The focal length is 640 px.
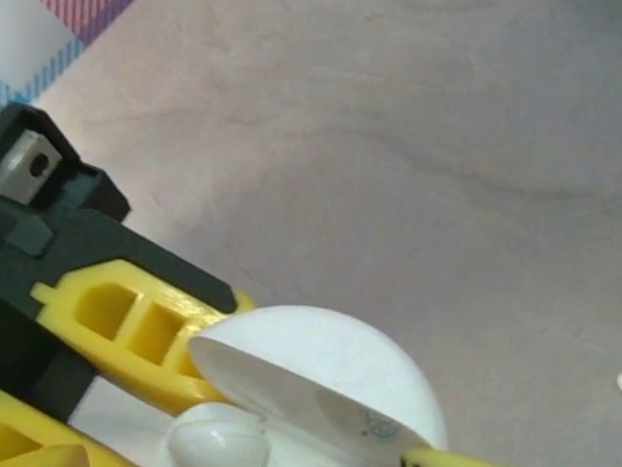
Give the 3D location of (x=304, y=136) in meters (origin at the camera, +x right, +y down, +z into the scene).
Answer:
(-0.005, -0.067, 0.445)

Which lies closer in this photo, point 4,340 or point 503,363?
point 4,340

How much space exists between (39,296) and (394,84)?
1.148 feet

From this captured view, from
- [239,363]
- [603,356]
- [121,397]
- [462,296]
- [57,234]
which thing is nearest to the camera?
[239,363]

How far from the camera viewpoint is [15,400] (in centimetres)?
11.3

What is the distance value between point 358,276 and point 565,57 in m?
0.175

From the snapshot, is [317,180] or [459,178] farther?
[317,180]

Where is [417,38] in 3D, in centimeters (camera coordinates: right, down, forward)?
(7.1, -13.2, 44.5)

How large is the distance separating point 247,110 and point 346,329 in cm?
39.9

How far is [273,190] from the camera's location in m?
0.435

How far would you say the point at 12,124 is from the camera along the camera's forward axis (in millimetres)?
145

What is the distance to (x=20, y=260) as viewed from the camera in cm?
12.4

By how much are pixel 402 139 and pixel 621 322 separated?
0.540 feet

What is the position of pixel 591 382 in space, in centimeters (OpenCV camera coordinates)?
(12.7, 6.8, 30.6)

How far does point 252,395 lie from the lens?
10.8 cm

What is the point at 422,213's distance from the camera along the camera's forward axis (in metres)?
0.382

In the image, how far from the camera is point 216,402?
0.377ft

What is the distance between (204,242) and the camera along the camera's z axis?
439 millimetres

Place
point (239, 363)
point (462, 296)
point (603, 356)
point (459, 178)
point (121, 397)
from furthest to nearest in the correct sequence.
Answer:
point (121, 397), point (459, 178), point (462, 296), point (603, 356), point (239, 363)

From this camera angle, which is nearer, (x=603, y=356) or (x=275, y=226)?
(x=603, y=356)

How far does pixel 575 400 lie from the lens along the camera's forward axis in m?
0.305

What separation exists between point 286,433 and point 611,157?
30.2 cm

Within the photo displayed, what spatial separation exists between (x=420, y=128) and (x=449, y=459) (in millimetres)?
341
